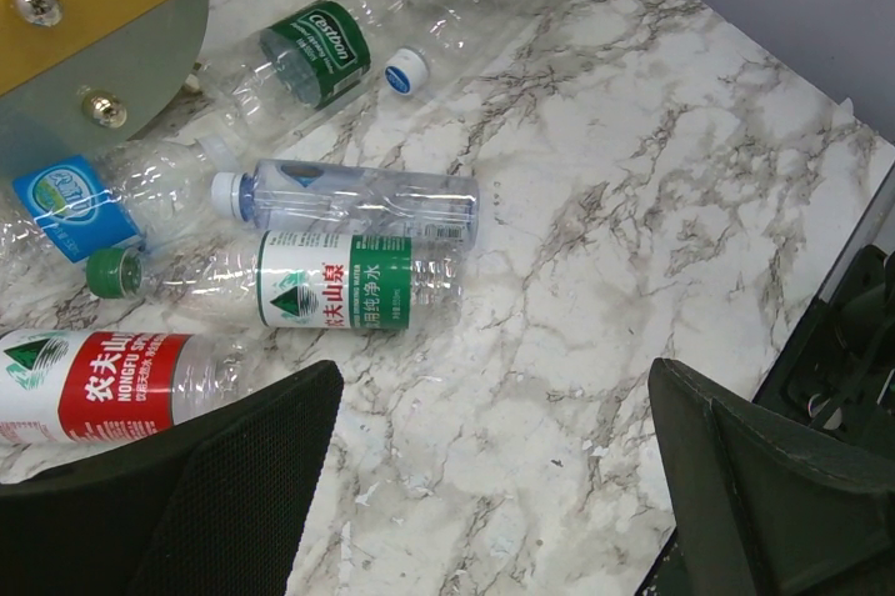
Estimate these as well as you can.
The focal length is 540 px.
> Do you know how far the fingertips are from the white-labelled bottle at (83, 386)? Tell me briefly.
Close to 25.8 centimeters.
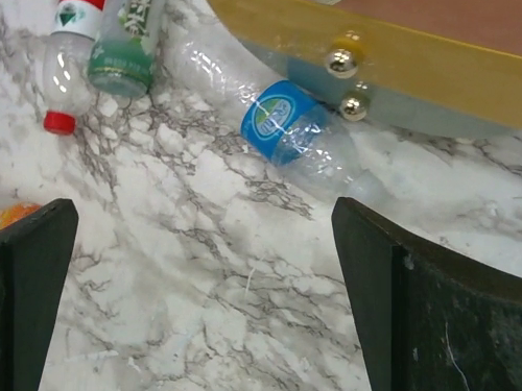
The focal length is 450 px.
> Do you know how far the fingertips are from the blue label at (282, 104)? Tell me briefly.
Close to 23.2 centimeters.
